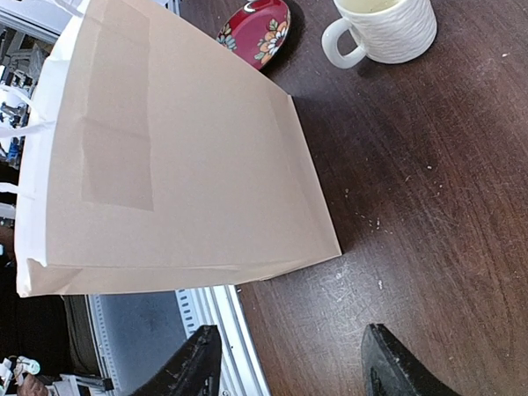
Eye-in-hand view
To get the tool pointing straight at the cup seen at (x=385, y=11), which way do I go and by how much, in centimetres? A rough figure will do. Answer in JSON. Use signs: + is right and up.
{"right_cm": 9, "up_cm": 14}
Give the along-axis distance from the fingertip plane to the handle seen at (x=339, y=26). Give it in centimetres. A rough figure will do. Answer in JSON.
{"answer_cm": 24}
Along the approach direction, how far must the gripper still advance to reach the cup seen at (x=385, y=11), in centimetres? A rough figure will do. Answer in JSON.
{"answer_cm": 21}
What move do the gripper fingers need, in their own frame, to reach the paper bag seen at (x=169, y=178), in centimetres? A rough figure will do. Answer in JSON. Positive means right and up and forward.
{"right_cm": -6, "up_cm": 3, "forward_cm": 8}
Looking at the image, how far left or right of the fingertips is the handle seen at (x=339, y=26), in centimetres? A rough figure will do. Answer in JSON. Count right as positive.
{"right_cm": 5}
